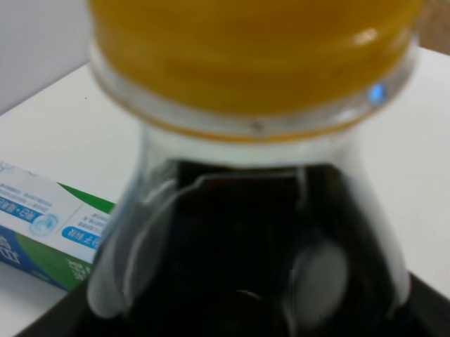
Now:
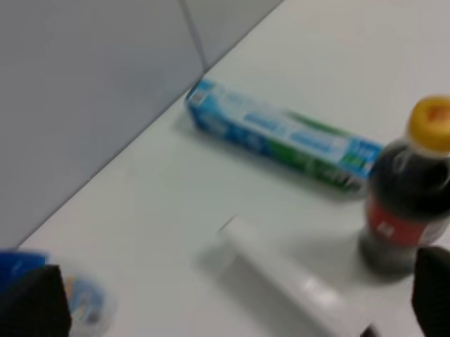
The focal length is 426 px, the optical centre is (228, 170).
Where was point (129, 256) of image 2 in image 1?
out of view
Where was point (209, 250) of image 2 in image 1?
out of view
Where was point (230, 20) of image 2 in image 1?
[30, 44]
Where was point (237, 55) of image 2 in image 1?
[43, 97]
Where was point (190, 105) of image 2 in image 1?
out of view
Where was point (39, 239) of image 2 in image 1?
out of view
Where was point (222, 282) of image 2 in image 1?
out of view
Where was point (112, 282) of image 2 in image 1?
out of view
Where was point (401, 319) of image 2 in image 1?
out of view
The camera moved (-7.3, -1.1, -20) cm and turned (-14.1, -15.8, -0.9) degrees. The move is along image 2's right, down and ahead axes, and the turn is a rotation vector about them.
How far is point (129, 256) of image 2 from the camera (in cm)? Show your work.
In image 1: out of view, so can't triangulate
Depth ≈ 46.3 cm
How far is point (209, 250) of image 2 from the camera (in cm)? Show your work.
In image 1: out of view, so can't triangulate
Depth ≈ 46.5 cm
